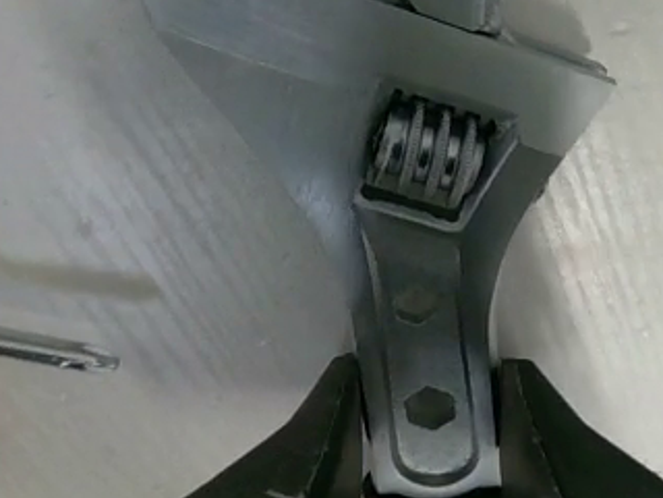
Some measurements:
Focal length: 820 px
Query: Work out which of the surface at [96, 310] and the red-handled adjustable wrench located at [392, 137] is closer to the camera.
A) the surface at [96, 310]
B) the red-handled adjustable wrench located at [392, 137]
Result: B
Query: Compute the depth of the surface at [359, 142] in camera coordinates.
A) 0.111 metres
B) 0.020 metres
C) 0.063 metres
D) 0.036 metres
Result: A
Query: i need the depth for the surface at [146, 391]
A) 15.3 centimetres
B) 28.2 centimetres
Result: A
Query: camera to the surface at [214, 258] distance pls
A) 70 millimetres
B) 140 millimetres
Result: B
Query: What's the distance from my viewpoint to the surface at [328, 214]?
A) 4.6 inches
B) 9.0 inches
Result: A
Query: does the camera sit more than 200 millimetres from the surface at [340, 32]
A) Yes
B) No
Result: B
